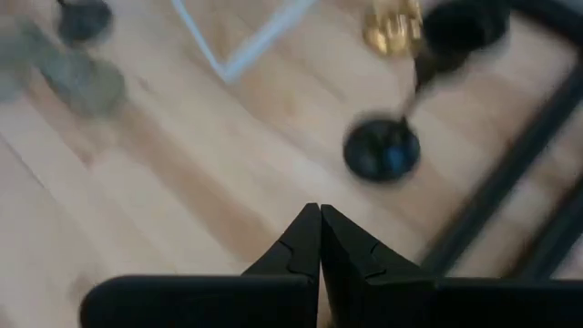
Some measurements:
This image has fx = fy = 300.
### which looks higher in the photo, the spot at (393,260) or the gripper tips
the gripper tips

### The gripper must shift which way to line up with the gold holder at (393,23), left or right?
right

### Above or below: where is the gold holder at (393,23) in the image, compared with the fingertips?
above

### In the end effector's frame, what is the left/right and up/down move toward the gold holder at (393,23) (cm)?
right by 9 cm; up by 9 cm

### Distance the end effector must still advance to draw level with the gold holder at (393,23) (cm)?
23 cm

